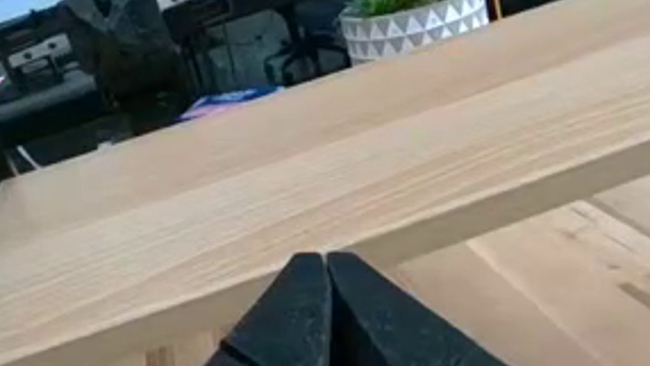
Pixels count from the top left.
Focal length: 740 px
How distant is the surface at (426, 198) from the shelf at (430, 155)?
0.035 metres
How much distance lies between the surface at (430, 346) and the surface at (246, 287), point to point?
0.139 metres
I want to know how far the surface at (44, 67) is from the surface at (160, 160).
0.837 metres
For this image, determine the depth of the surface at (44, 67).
1.077 metres
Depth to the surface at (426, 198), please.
0.231 metres
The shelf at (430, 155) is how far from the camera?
0.263 metres
